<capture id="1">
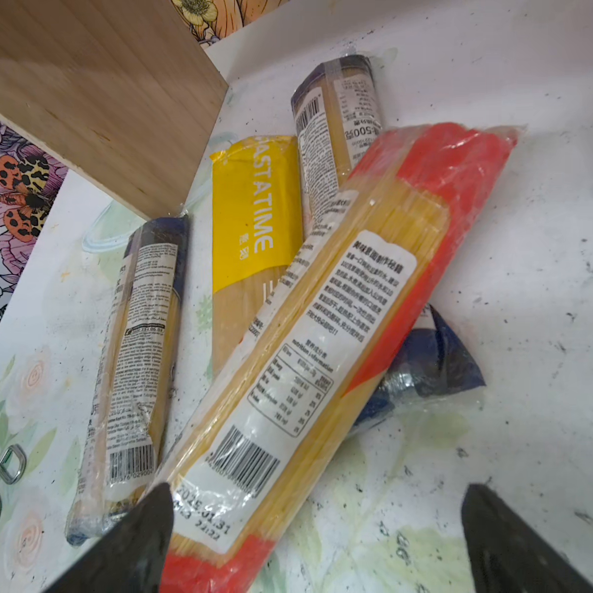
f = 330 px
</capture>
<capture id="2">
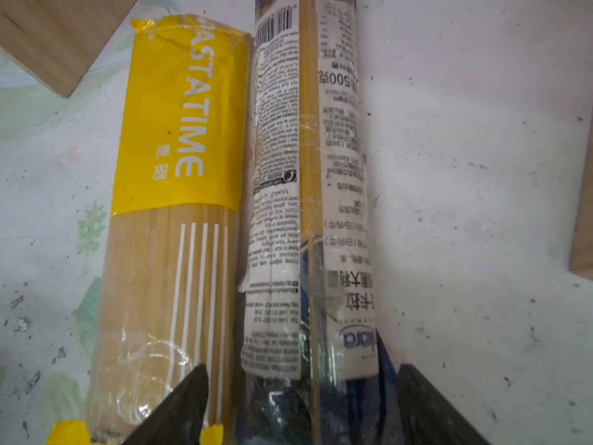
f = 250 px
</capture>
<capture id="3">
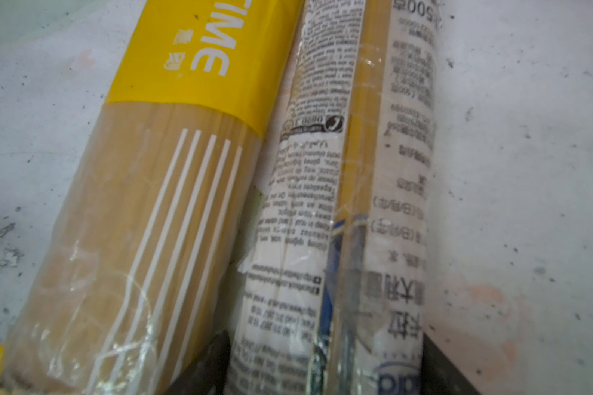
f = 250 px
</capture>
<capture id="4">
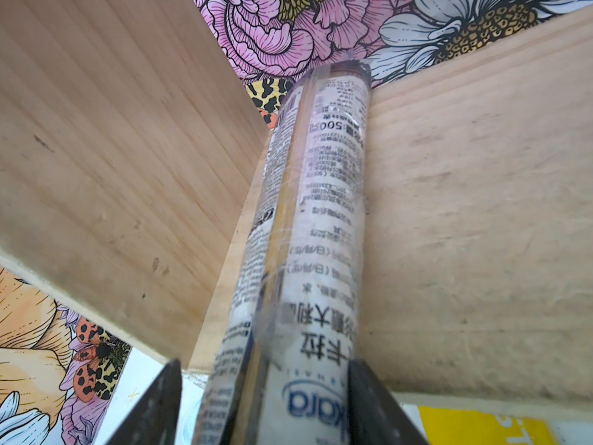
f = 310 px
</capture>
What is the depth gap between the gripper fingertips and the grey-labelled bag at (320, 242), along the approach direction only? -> About 0.04 m.
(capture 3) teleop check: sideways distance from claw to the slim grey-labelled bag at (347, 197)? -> Right: 0.01 m.
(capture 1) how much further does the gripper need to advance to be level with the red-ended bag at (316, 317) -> About 0.07 m.
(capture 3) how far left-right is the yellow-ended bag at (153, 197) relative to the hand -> Left: 0.06 m.
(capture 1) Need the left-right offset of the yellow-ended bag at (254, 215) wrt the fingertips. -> Left: 0.05 m.
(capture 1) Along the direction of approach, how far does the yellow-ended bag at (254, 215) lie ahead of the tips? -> About 0.20 m.
